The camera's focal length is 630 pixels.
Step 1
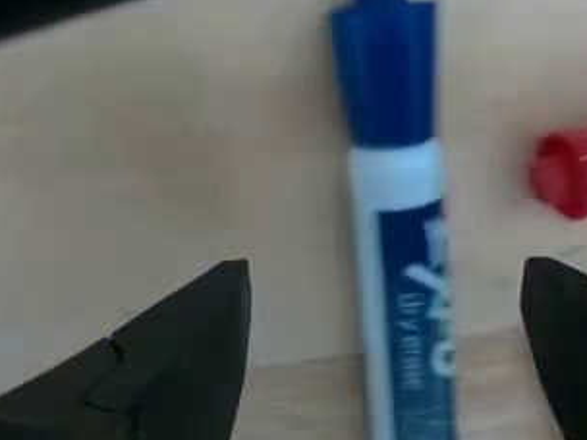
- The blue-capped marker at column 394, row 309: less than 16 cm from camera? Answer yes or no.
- yes
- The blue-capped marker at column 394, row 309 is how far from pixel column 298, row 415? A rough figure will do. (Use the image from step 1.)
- The distance is about 4 cm.
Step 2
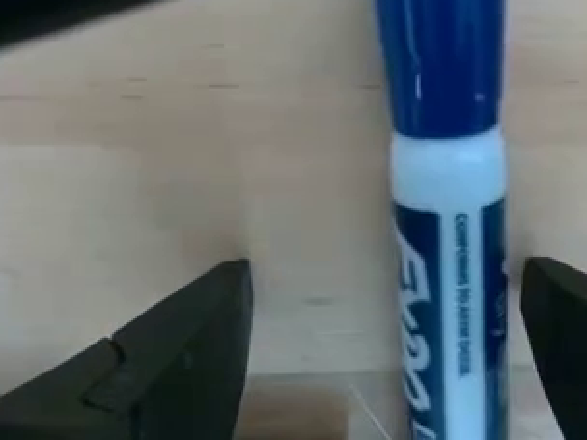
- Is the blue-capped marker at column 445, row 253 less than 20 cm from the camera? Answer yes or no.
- yes
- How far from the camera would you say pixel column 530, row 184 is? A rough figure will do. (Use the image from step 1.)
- It's about 13 cm away.
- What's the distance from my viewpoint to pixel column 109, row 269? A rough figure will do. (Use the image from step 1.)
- Roughly 12 cm.
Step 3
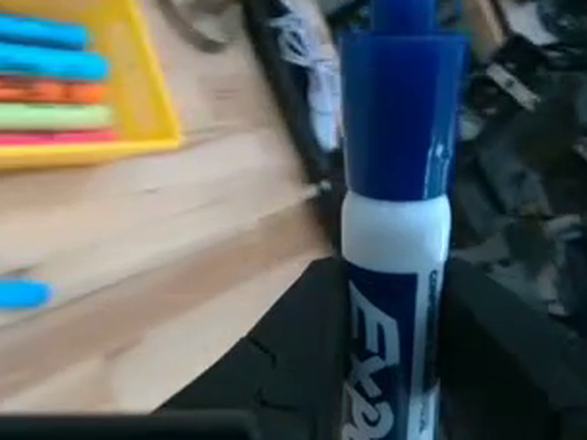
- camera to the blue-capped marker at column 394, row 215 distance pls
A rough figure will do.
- It's roughly 9 cm from the lens.
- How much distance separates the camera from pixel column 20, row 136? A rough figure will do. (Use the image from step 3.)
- Around 36 cm.
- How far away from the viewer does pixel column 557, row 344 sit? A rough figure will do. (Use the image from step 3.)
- Roughly 7 cm from the viewpoint.
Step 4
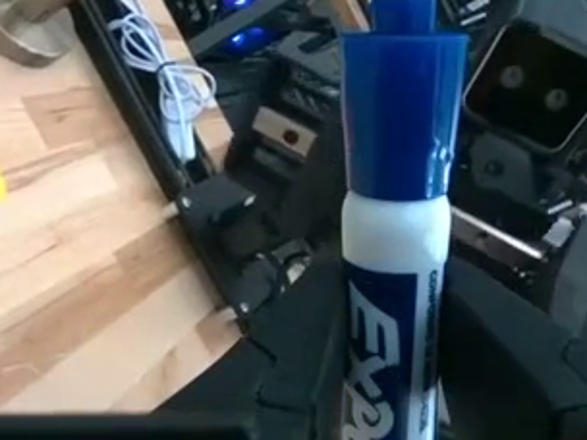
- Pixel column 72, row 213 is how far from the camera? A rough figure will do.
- Maybe 47 cm.
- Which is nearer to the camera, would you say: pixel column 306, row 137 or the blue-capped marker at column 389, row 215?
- The nearer one is the blue-capped marker at column 389, row 215.
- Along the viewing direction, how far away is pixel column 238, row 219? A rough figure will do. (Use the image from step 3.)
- 51 cm.
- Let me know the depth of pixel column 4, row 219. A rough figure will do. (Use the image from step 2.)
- Roughly 10 cm from the viewpoint.
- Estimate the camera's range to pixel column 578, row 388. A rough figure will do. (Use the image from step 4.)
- 6 cm from the camera.
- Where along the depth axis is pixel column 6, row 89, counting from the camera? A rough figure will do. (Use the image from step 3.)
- Roughly 35 cm.
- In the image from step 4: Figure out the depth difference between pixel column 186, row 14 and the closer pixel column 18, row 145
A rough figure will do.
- Around 199 cm deeper.
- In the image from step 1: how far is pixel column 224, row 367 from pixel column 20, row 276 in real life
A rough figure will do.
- Straight line: 4 cm.
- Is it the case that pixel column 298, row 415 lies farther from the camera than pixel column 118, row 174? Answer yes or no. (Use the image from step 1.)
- yes
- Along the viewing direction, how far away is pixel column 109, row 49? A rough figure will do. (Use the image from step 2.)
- Close to 9 cm.
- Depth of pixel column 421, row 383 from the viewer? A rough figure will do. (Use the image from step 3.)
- That's 10 cm.
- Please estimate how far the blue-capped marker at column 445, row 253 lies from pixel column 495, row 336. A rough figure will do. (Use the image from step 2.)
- roughly 2 cm
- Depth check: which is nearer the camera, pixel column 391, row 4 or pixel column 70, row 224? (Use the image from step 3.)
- Closer: pixel column 391, row 4
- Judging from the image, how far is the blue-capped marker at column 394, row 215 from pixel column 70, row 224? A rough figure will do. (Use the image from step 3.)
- Straight line: 33 cm.
